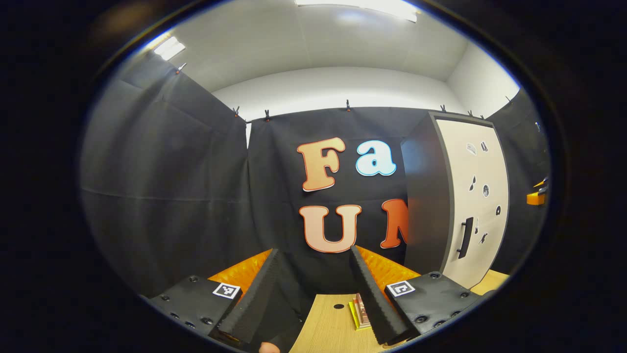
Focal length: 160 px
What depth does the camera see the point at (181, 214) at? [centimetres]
40.7 centimetres
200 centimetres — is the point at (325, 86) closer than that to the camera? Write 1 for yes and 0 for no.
1
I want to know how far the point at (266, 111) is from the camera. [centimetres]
109.7 centimetres
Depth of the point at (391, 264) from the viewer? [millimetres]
95 millimetres
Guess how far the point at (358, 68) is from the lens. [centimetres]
153.0 centimetres
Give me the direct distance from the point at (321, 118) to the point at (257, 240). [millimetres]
997 millimetres
